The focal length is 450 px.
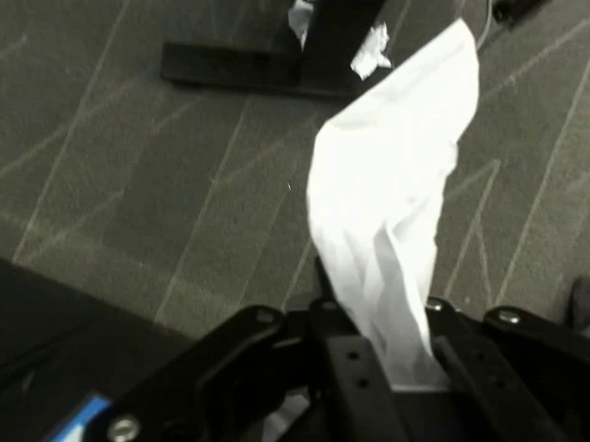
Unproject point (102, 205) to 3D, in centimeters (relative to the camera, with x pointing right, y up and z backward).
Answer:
(-40.0, 3.3, -92.0)

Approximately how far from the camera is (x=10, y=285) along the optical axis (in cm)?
69.0

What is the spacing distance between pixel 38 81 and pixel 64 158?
17.1cm

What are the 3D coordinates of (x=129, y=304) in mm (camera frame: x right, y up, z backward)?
(-341, -171, -910)

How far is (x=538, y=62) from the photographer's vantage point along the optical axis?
1.011 m

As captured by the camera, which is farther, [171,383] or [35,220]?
[35,220]

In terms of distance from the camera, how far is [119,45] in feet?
3.070

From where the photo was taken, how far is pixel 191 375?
0.314 feet

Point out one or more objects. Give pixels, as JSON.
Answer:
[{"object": "held paper", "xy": [389, 178]}]

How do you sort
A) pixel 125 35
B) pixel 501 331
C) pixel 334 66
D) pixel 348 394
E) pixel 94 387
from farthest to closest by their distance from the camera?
pixel 125 35 → pixel 334 66 → pixel 94 387 → pixel 501 331 → pixel 348 394

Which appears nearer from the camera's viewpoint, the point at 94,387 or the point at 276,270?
the point at 94,387

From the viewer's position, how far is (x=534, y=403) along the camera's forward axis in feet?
0.280

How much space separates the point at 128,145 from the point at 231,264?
1.084 ft

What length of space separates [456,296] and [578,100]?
50.4 cm

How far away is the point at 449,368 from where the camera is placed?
10.1 cm

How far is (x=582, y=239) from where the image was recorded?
3.308 feet

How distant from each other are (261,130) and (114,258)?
16.03 inches

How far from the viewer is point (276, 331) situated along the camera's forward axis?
0.118 metres
